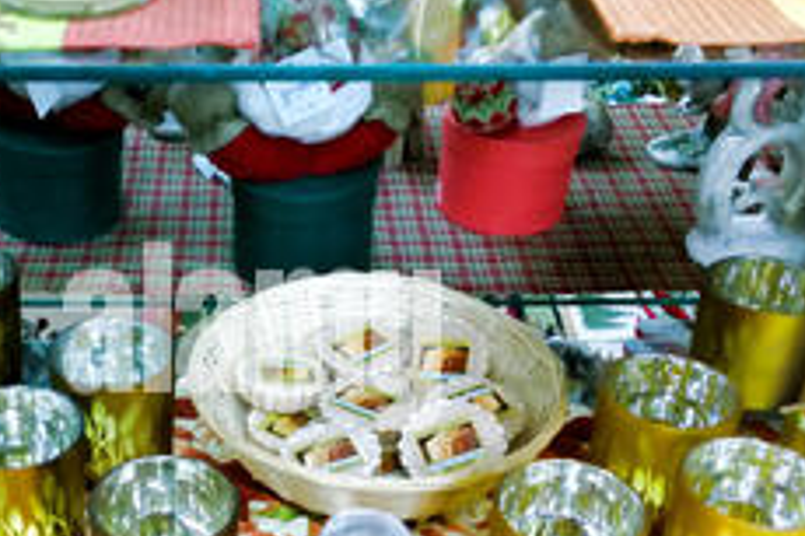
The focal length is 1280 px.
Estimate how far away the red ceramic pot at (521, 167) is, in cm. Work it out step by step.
Edge pixels: (437, 174), (572, 174)
Physical size ~ 12.1 cm
Size in the image = 572 - 437 = 135 px
Distance from the camera = focal length * physical size / size in the image = 1280 * 12.1 / 135 = 114.7 cm
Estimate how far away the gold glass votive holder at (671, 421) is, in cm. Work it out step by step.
Edge pixels: (706, 363), (612, 472)
Physical size ~ 9.3 cm
Size in the image = sqrt((706 - 612)**2 + (472 - 363)**2) = 144 px
Distance from the camera = focal length * physical size / size in the image = 1280 * 9.3 / 144 = 82.7 cm
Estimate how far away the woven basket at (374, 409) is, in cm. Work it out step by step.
Edge pixels: (177, 383), (568, 405)
Physical size ~ 27.6 cm
Size in the image = sqrt((568 - 177)**2 + (405 - 383)**2) = 392 px
Distance from the camera = focal length * physical size / size in the image = 1280 * 27.6 / 392 = 90.1 cm
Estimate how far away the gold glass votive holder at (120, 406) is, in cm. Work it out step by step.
Edge pixels: (99, 312), (98, 480)
Physical size ~ 11.3 cm
Size in the image = sqrt((99 - 98)**2 + (480 - 312)**2) = 168 px
Distance from the camera = focal length * physical size / size in the image = 1280 * 11.3 / 168 = 86.1 cm
